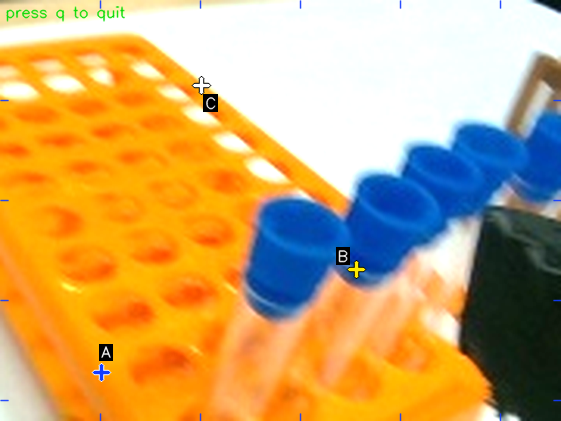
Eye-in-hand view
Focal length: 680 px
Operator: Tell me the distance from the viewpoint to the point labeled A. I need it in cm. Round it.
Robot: Approximately 17 cm.
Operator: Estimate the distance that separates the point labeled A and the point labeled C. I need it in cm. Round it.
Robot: Approximately 18 cm.
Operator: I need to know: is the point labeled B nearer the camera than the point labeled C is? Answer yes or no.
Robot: Yes.
